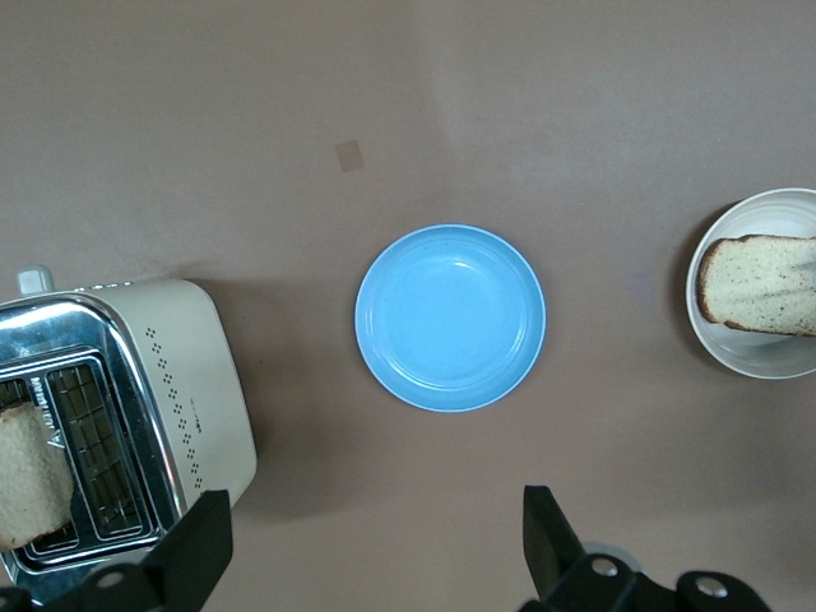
The toaster — depth? (Unit: millimetres)

Around 366 mm.

Before I pick it up, is the blue plate wider than 300 mm? Yes or no?

No.

Distance between the blue plate near (451, 313) and the toaster near (125, 366) please
(Unit: millimetres)

Straight line: 308 mm.

Please report the distance between the lens and the blue plate. (Unit: millimetres)

Close to 532 mm.

Say the depth of the bread near (757, 279). (Unit: millimetres)

It's roughly 511 mm from the lens.

